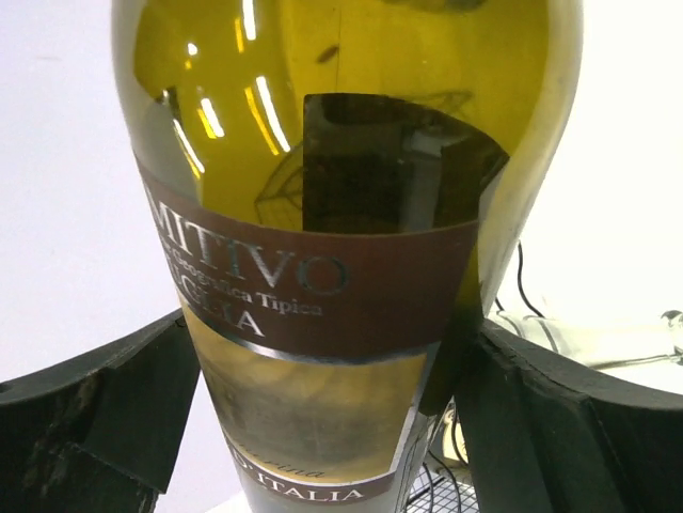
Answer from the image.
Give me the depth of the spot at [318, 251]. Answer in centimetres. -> It's 6.2 centimetres away.
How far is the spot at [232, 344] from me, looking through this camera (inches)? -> The depth is 3.2 inches.
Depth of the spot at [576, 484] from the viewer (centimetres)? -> It's about 6.8 centimetres away.
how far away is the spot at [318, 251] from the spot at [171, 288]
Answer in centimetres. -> That's roughly 57.5 centimetres.
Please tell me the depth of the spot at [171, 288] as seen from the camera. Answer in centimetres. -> Looks like 58.4 centimetres.
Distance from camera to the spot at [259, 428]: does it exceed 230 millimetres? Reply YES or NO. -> NO
